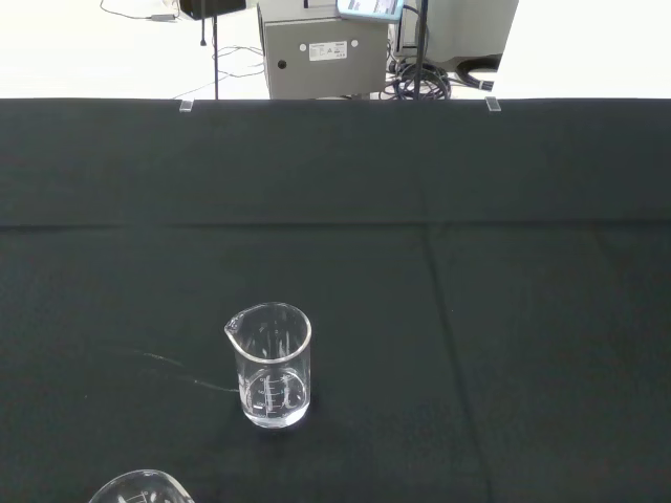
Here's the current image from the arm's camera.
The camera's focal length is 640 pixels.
Q1. Need to know if pixel (x=568, y=420) is further from the camera than the black cloth at (x=471, y=313). Answer yes or no.
A1. no

Q2. Need depth of the grey box at (x=320, y=48) from the camera. Round it.
A2. 2.11m

Q3. From this vantage point, how far off is pixel (x=311, y=454)? Round it.
A3. 0.56m

Q4. What's the depth of pixel (x=471, y=70) in this frame? Round it.
A4. 2.45m

Q5. Pixel (x=42, y=66) — depth? Round it.
A5. 2.50m

Q6. does pixel (x=326, y=37) sit closer to the lens than pixel (x=369, y=318) does
Answer yes or no.
A6. no

